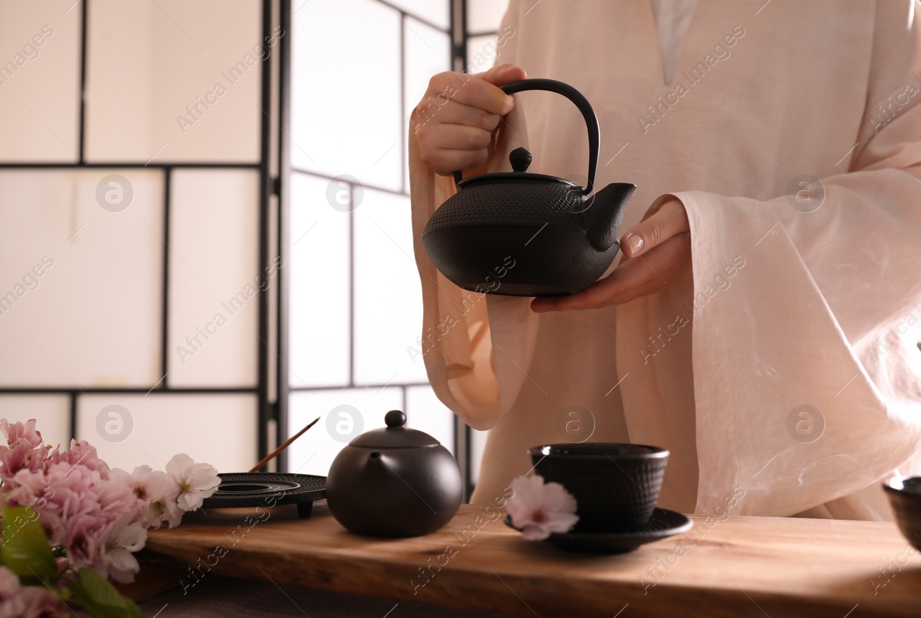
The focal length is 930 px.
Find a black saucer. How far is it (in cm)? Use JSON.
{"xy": [619, 539], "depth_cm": 53.2}
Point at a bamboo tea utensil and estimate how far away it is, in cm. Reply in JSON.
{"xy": [282, 447], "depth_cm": 72.8}
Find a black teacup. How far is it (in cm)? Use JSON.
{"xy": [605, 481], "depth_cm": 54.2}
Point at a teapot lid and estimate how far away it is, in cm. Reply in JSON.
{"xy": [394, 435], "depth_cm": 61.6}
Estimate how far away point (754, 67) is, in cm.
86.9
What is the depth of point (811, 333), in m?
0.741
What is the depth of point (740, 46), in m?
0.873
